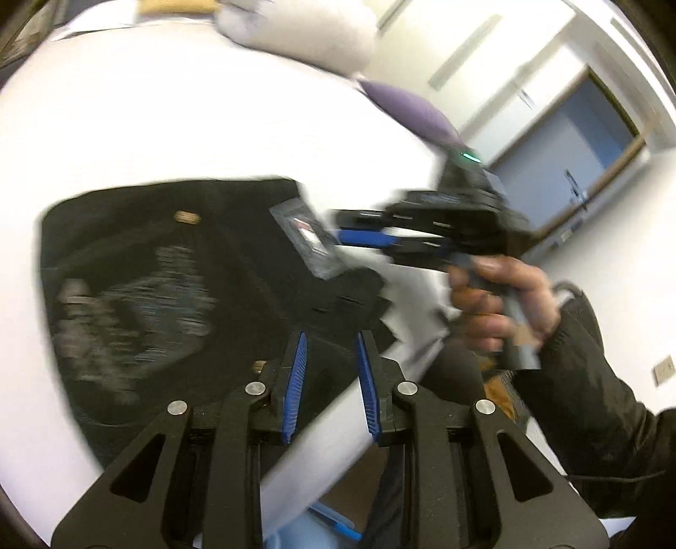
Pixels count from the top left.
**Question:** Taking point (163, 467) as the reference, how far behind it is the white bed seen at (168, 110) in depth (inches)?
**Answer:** approx. 10.9 in

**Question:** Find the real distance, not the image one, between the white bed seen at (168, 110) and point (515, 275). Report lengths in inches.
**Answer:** approx. 22.3 in

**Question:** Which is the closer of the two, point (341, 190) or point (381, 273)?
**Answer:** point (381, 273)

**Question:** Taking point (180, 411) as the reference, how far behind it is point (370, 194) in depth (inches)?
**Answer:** approx. 16.5 in

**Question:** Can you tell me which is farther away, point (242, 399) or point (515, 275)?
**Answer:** point (515, 275)

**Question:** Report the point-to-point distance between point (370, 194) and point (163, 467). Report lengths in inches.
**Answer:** approx. 19.8 in

